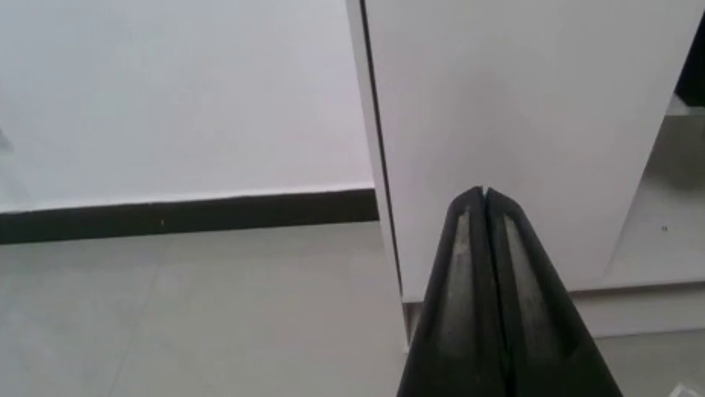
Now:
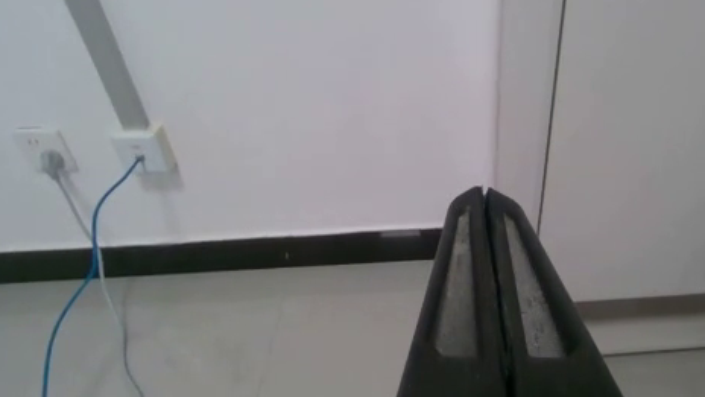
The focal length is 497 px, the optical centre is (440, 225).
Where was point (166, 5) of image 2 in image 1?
out of view
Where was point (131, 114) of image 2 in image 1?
out of view
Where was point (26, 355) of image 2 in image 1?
out of view
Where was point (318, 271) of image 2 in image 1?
[196, 240]
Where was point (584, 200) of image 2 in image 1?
[440, 195]
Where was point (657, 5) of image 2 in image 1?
out of view
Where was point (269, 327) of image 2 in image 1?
[133, 309]
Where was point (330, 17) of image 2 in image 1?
out of view
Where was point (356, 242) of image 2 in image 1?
[233, 210]
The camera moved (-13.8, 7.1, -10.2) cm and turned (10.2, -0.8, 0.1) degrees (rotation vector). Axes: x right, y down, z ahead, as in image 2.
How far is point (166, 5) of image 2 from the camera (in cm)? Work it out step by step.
Match in image 1: out of view, so can't triangulate
Depth by eye ~ 56.7 cm
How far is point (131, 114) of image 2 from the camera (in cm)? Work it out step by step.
Match in image 1: out of view, so can't triangulate
Depth by eye ~ 62.4 cm
